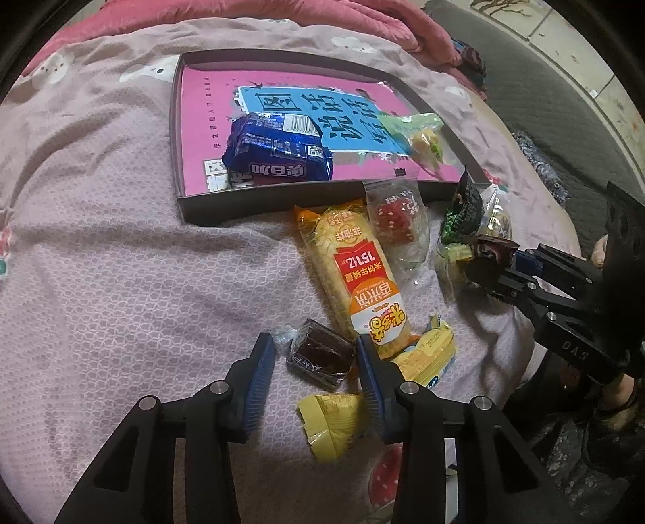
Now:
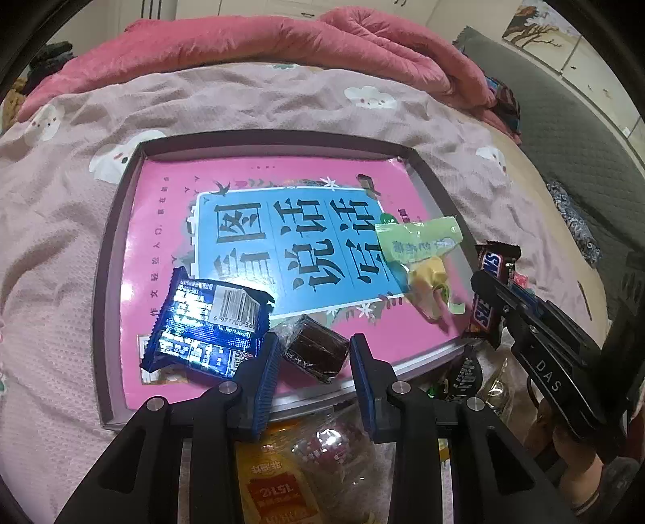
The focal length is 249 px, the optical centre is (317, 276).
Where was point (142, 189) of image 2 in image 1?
[187, 83]
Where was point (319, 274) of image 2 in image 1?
[346, 132]
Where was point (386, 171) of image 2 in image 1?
[376, 89]
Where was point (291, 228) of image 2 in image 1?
[318, 108]
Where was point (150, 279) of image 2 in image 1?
[210, 128]
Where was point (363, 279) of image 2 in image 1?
[377, 140]
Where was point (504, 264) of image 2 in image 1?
moved
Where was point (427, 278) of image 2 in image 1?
[424, 139]
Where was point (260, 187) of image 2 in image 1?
[287, 86]
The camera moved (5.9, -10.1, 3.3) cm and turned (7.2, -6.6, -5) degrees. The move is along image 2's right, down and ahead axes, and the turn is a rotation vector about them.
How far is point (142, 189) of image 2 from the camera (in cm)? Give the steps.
Same point in image 1: (187, 83)
Lens distortion: too large to triangulate
Estimated depth ~ 16.5 cm
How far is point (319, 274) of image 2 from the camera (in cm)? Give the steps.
Same point in image 1: (346, 132)
Lens distortion: too large to triangulate
Estimated depth ~ 17.7 cm
